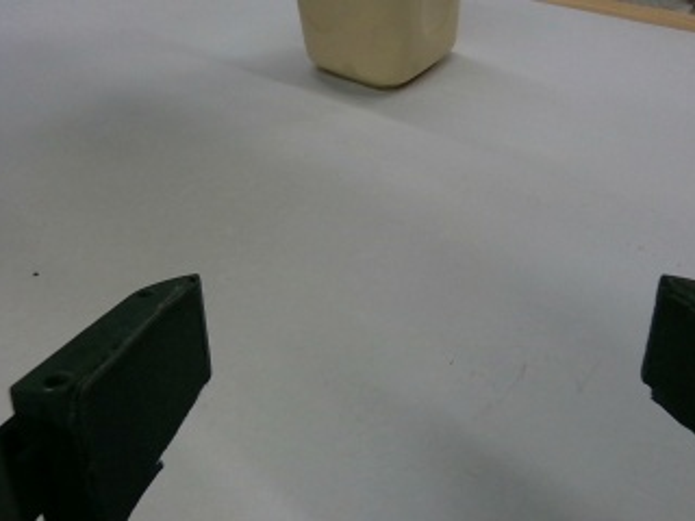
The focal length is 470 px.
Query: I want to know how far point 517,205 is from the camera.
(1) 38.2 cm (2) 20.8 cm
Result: (2) 20.8 cm
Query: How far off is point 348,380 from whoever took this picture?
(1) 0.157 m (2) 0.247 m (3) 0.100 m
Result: (1) 0.157 m
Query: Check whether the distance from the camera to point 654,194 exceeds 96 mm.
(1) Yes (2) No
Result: (1) Yes
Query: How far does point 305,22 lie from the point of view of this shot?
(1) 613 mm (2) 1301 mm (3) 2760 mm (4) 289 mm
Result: (4) 289 mm
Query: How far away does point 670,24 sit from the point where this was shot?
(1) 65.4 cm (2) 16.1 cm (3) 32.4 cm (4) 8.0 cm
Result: (3) 32.4 cm
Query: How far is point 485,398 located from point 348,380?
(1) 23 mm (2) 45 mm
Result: (2) 45 mm
